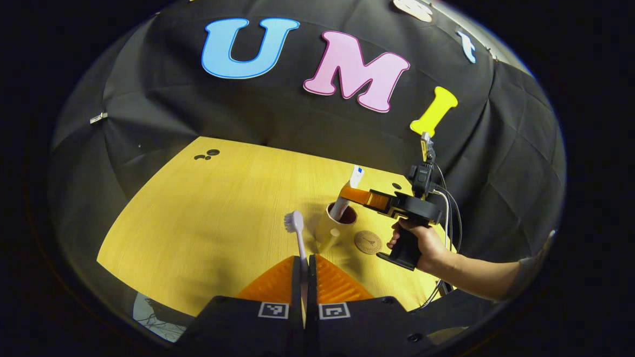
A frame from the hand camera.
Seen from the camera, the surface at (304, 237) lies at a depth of 41.6cm.
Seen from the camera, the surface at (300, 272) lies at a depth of 10.7cm.
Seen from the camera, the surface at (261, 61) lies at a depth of 43.2cm.
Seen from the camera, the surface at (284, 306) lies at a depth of 6.2cm.
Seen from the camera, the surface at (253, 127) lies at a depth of 65.6cm.
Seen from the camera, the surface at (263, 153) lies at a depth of 69.5cm.
